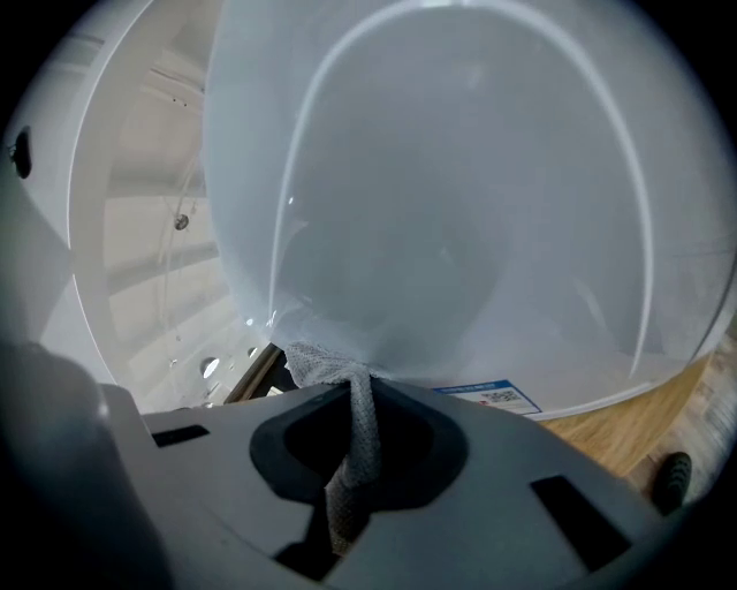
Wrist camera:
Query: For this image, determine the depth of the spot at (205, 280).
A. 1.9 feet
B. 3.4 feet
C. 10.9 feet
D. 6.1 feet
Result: C
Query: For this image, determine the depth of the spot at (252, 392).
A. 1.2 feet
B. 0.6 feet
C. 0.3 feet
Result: A
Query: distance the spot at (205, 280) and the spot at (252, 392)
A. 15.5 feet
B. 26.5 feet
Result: A
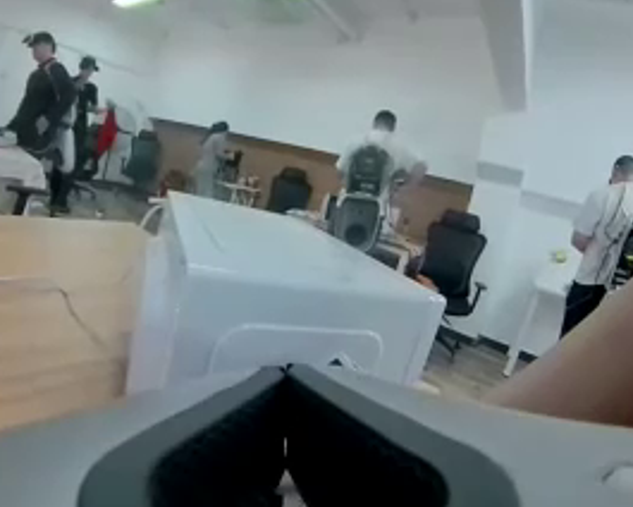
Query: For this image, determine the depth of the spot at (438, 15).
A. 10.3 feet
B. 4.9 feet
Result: A
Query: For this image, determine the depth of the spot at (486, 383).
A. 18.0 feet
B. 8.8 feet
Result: B
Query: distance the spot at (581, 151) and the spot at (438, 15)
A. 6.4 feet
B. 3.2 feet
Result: A
